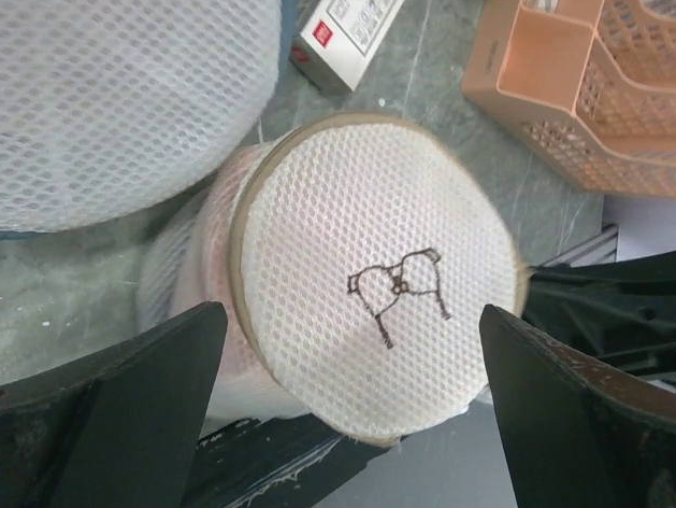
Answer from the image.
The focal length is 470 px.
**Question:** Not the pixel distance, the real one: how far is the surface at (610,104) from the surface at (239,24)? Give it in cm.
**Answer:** 52.6 centimetres

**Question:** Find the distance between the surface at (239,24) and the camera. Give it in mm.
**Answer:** 174 millimetres

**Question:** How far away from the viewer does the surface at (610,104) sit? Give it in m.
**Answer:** 0.537 metres

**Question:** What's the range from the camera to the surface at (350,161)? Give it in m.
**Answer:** 0.227 metres

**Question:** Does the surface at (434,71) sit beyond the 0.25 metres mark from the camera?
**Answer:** yes

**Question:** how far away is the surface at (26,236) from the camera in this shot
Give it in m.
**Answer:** 0.172 metres

